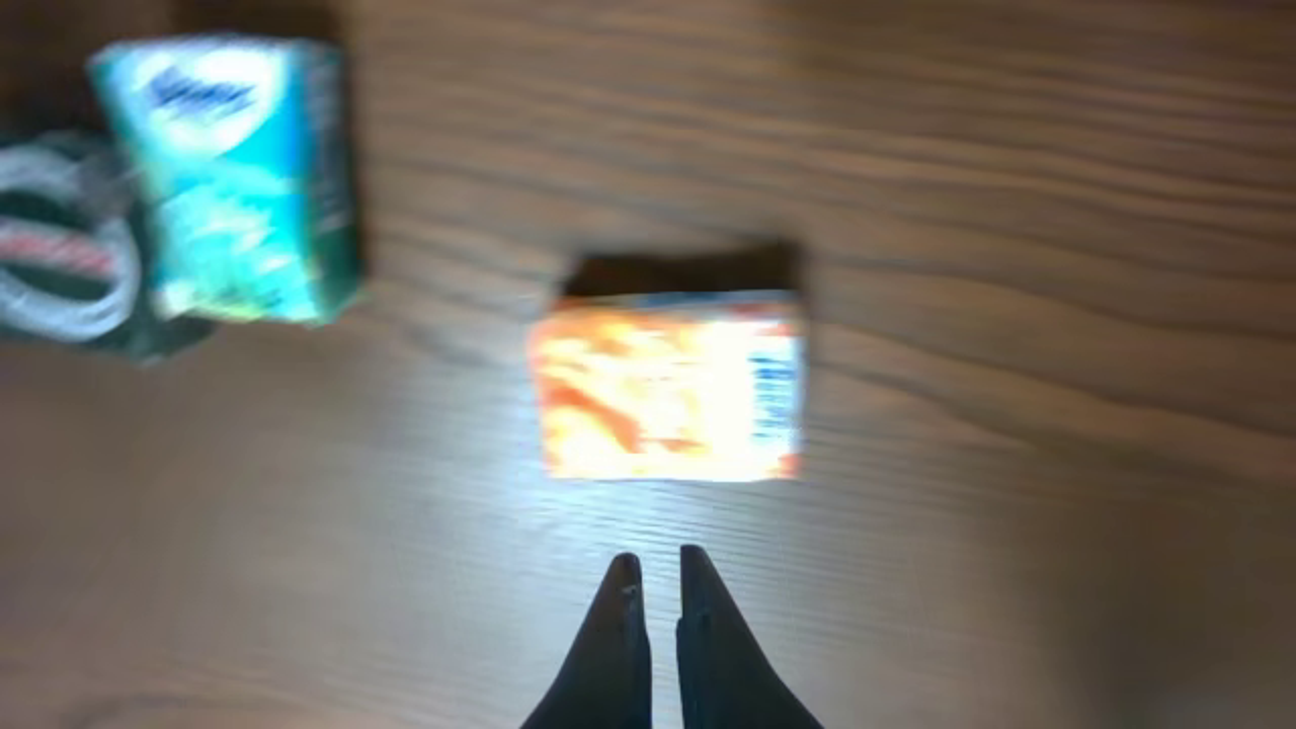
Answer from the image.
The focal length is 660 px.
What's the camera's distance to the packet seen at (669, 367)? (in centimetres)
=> 18.8cm
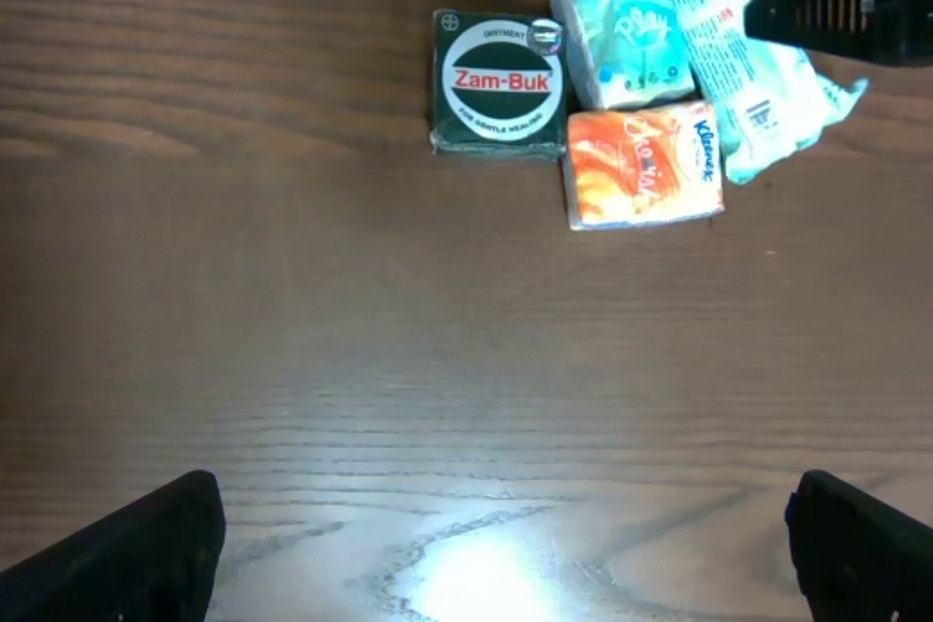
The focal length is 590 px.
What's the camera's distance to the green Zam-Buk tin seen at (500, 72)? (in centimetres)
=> 26.9cm
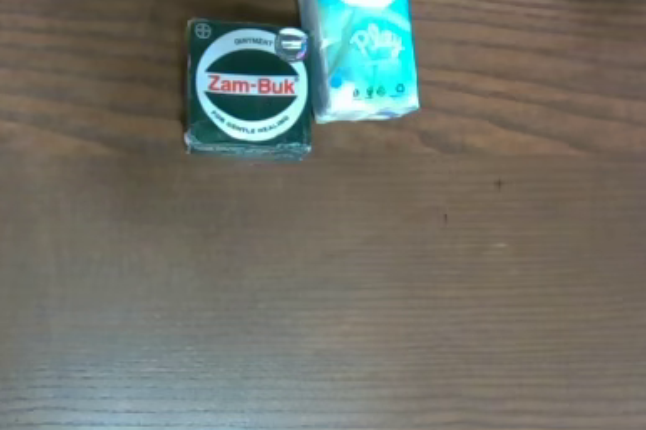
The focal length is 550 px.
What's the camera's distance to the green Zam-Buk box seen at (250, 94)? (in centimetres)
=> 27.0cm
